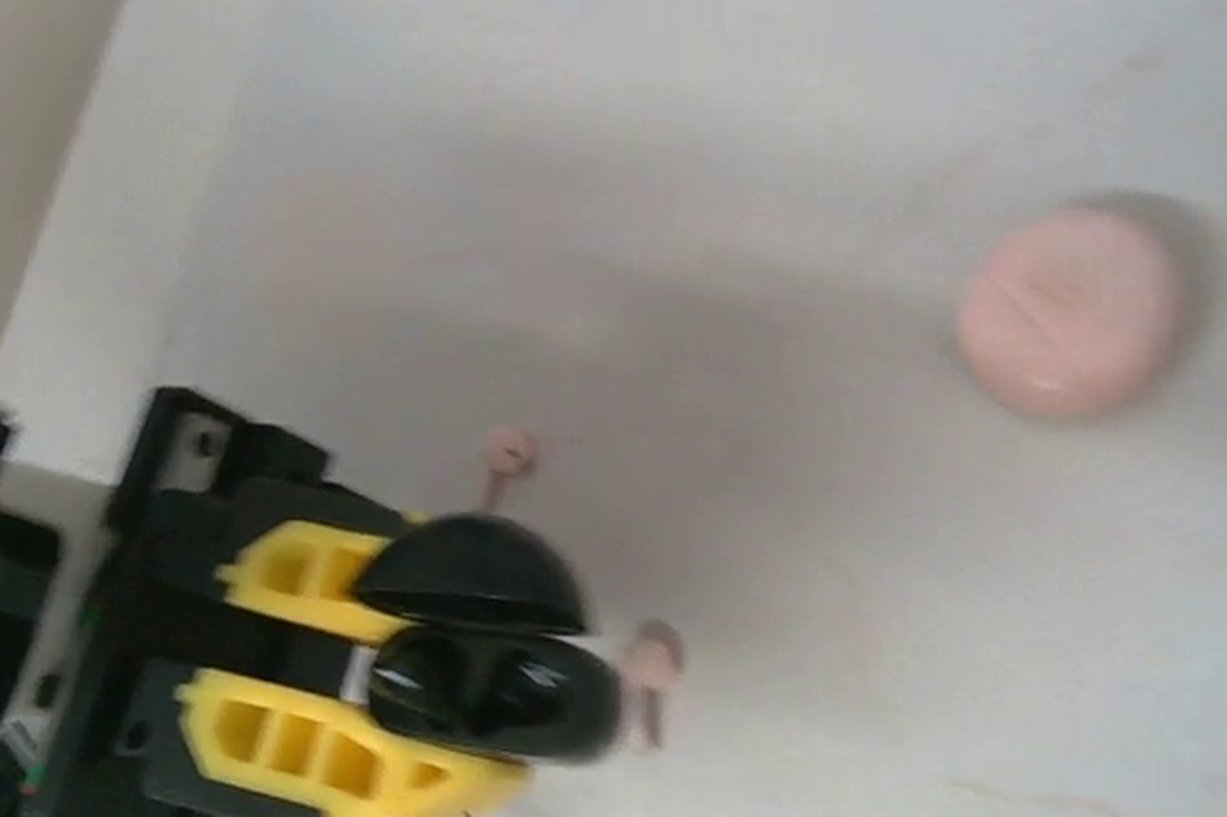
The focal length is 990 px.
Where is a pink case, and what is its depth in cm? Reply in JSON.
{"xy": [1072, 310], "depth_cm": 22.0}
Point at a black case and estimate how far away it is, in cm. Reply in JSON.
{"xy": [491, 667], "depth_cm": 17.0}
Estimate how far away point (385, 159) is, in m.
0.415
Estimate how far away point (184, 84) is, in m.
0.536
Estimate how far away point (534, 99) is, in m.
0.368
